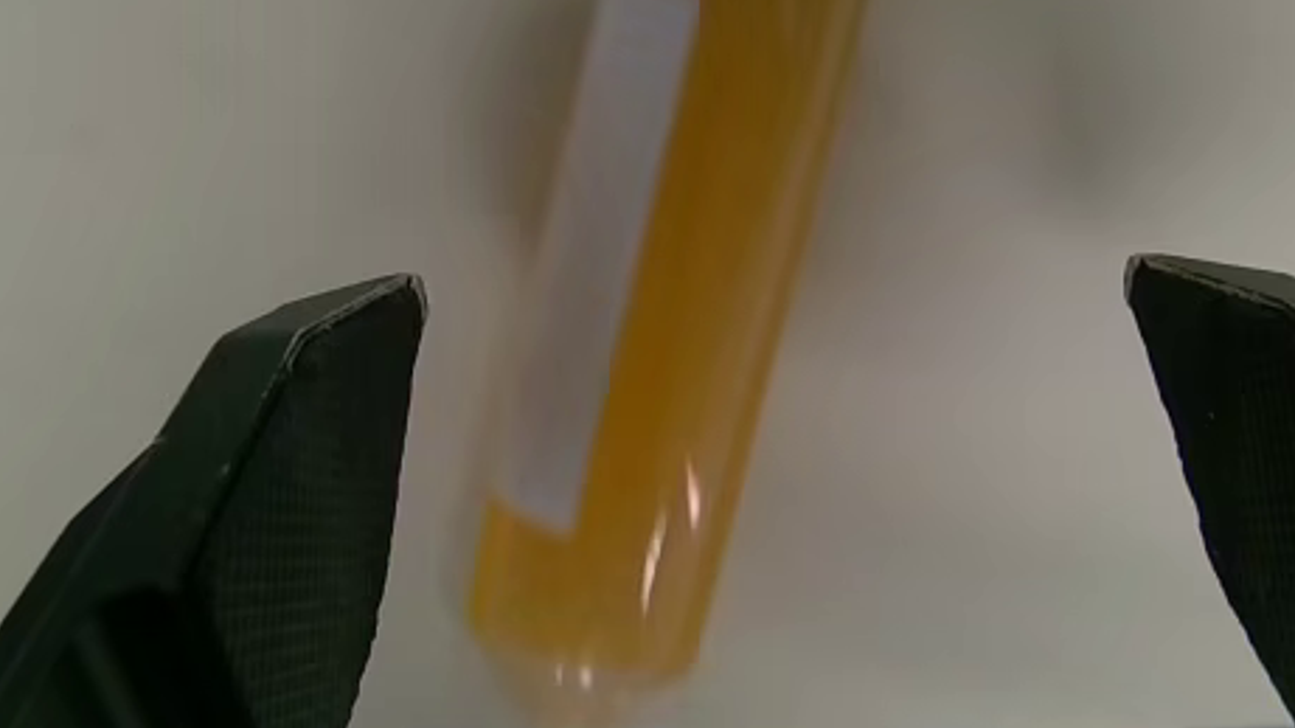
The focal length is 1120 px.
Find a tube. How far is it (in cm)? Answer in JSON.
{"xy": [703, 229], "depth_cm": 11.6}
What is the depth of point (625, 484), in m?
0.119
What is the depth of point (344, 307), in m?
0.085
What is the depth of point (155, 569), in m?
0.061
